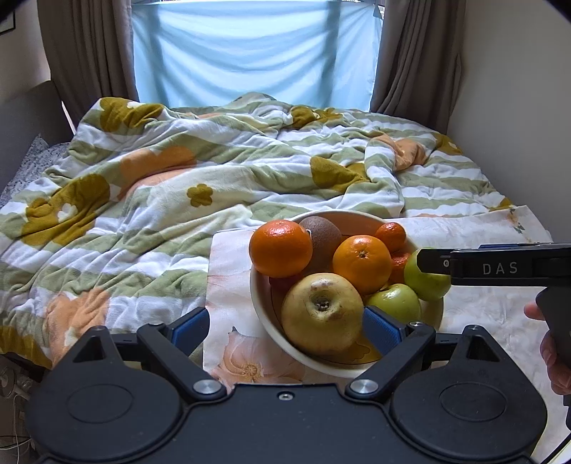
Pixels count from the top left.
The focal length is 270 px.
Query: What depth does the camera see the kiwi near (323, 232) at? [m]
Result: 0.264
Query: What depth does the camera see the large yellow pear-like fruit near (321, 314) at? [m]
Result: 0.189
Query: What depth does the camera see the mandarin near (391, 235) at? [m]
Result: 0.263
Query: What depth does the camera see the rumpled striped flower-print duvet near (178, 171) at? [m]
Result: 0.646
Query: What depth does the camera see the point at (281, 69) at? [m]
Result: 1.130
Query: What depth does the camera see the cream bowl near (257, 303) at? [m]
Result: 0.218
